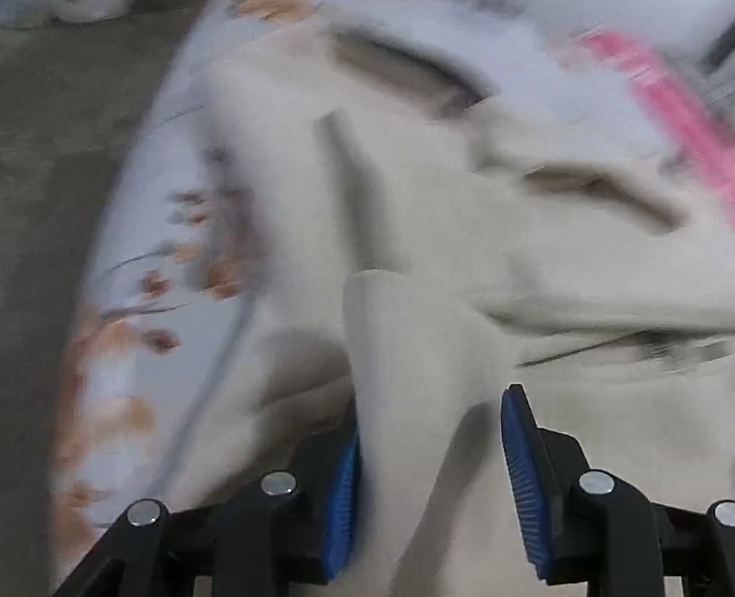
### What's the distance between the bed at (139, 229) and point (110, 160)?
Close to 78.1 cm.

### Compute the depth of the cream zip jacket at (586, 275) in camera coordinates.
The cream zip jacket at (586, 275) sits about 20.7 cm away.

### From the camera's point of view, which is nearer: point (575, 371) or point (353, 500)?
Point (353, 500) is closer to the camera.

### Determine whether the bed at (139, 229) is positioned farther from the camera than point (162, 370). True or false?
true

